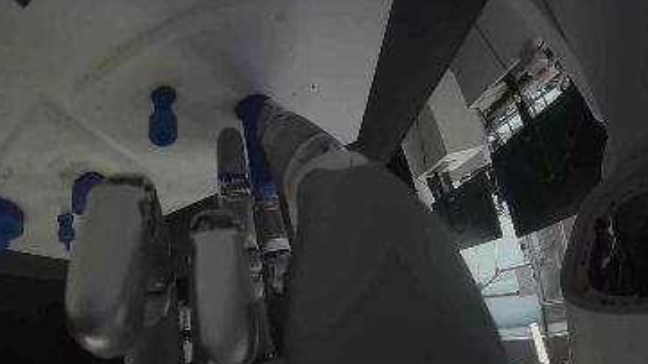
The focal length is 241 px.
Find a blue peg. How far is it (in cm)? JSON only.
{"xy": [164, 114], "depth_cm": 9.2}
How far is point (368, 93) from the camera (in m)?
0.181
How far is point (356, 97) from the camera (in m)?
0.176
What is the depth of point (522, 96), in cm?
77.3
